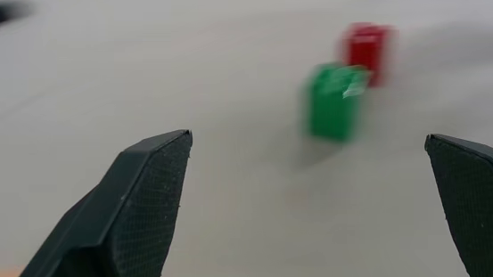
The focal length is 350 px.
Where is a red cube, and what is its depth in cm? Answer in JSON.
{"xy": [367, 41], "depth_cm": 26.6}
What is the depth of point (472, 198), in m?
0.078
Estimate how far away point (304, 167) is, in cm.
21.2
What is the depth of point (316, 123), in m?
0.233
